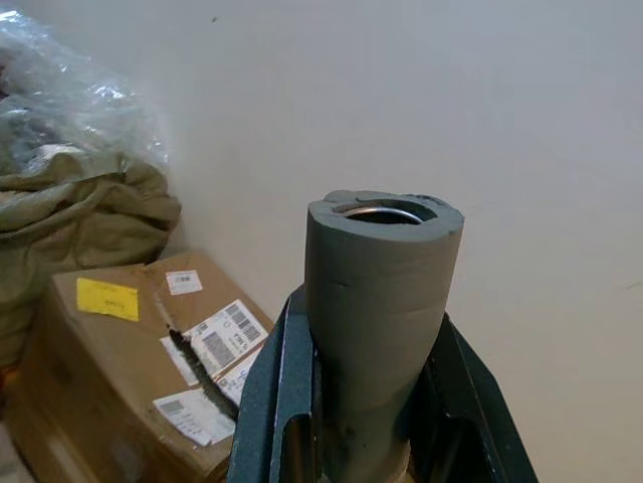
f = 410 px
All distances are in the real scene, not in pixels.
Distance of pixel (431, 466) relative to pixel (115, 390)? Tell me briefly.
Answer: That's roughly 59.9cm.
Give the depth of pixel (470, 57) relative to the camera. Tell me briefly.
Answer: Close to 55.7cm.
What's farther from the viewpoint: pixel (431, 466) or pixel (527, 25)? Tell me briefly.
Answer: Pixel (527, 25) is deeper.
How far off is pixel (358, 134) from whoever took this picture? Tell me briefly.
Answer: The camera is 65.5cm from pixel (358, 134).
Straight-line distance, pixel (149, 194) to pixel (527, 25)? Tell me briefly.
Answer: Looks like 66.4cm.
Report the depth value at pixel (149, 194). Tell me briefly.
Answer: Depth: 77.1cm.
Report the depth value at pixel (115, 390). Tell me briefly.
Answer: It's about 56.0cm away.
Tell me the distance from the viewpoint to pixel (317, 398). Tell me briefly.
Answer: Looks like 6.4cm.
